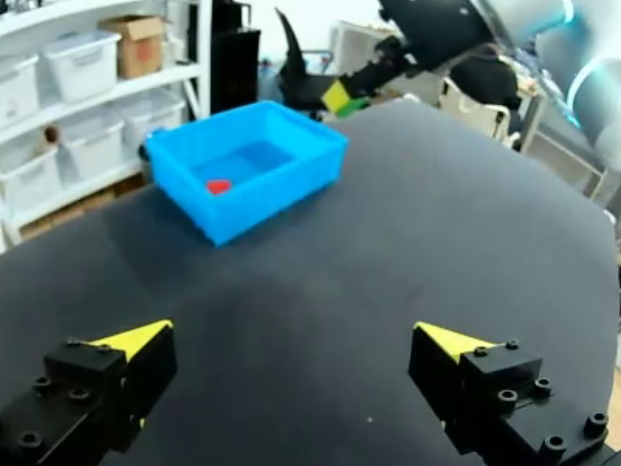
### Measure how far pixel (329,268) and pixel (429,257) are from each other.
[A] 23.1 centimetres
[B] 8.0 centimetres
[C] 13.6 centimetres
[C]

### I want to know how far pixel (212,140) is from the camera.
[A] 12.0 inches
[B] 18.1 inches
[B]

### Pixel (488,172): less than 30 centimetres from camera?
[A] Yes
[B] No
[B]

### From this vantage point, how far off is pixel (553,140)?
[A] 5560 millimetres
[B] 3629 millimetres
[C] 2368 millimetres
[C]

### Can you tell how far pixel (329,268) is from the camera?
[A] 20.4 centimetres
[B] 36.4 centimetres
[B]

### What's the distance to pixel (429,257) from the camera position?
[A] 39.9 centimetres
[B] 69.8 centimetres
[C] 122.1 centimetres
[A]

